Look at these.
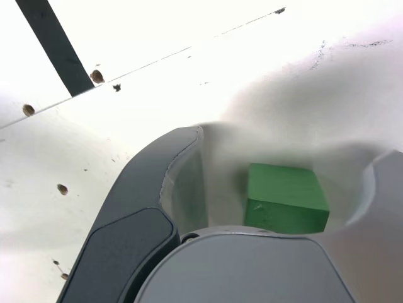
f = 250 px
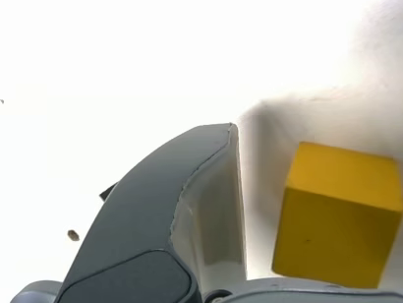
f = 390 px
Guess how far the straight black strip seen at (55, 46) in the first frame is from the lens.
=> It's 149 mm away.
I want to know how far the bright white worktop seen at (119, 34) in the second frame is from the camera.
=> I'd say 173 mm.
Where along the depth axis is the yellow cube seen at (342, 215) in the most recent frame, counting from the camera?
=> The depth is 126 mm.
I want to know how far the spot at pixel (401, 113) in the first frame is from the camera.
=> The camera is 127 mm from the spot at pixel (401, 113) in the first frame.
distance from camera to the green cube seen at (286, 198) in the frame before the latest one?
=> Estimated at 122 mm.
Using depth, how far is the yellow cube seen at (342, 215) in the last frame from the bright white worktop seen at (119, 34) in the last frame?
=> ~120 mm
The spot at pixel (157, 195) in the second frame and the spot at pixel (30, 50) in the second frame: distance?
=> Roughly 141 mm in a straight line.
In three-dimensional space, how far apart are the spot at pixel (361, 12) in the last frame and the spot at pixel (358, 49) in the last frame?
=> I'd say 13 mm.
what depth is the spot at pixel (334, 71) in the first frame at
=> Roughly 125 mm from the viewpoint.
